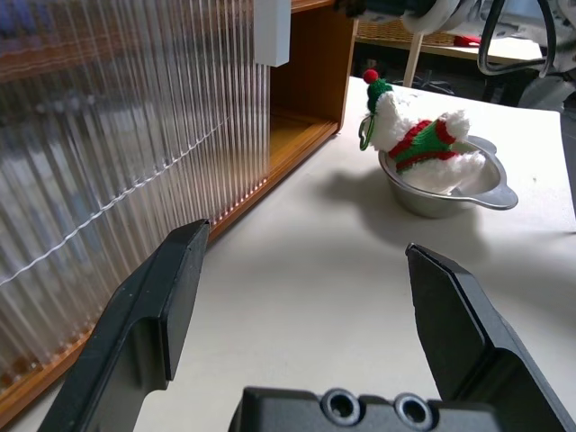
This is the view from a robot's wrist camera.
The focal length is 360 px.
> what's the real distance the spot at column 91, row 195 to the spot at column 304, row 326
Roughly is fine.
0.14 m
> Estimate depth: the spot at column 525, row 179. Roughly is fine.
Looks like 0.38 m.
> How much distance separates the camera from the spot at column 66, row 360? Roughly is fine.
0.18 m, roughly.
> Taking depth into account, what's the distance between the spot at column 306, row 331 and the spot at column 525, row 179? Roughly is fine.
roughly 0.31 m
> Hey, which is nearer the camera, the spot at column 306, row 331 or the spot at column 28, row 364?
The spot at column 28, row 364.
